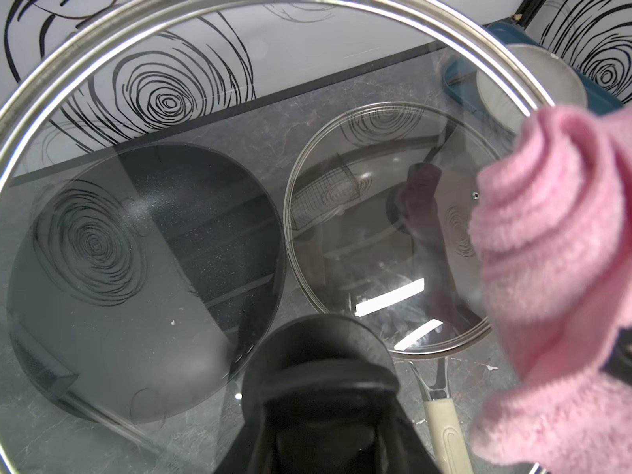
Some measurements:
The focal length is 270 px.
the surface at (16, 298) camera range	12.1 in
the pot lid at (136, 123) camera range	18.7 in
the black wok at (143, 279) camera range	15.3 in
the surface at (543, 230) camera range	2.9 in
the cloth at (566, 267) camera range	2.8 in
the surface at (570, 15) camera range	20.2 in
